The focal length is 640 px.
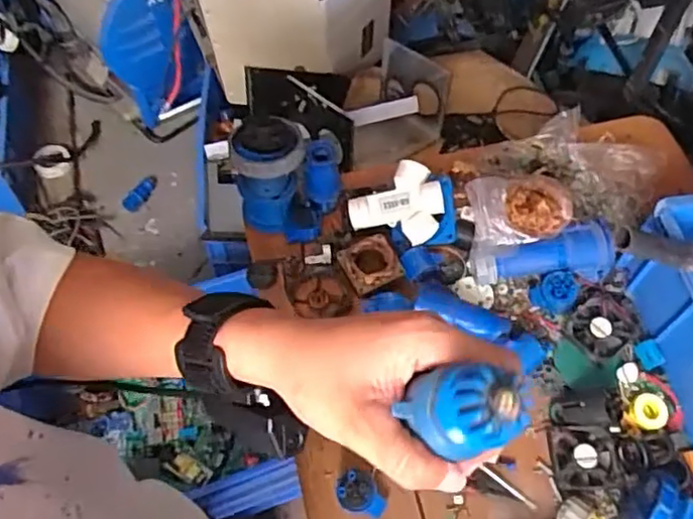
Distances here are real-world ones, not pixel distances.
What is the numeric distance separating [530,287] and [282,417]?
0.706m

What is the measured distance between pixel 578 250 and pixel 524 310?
0.410 feet

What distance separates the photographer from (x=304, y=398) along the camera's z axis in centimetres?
30.4

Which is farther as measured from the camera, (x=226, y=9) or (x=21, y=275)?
(x=226, y=9)

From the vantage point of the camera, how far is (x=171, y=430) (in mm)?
1441

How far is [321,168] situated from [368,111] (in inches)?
22.66

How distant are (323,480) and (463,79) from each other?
1.088m

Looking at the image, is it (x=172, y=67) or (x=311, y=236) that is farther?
(x=172, y=67)

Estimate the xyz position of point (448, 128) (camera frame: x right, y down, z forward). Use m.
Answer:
(0.254, -0.326, 1.573)

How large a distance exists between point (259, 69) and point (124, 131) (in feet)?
2.279

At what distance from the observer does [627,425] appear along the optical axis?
2.850ft

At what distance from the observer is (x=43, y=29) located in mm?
1753

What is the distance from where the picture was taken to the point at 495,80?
1.613 meters

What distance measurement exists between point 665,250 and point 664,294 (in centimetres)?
31.0

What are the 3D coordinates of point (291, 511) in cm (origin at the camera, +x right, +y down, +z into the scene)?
(-13.0, 59.4, 151.3)

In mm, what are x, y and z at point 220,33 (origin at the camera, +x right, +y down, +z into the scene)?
(-288, -517, 1462)

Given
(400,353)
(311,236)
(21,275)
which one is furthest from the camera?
(311,236)

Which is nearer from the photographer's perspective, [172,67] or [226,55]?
[226,55]

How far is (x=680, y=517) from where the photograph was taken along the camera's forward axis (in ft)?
2.368

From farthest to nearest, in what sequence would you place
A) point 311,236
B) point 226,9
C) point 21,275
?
point 226,9 → point 311,236 → point 21,275

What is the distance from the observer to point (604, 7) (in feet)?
5.332

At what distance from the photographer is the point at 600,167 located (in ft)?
3.687

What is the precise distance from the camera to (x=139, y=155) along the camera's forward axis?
80.88 inches
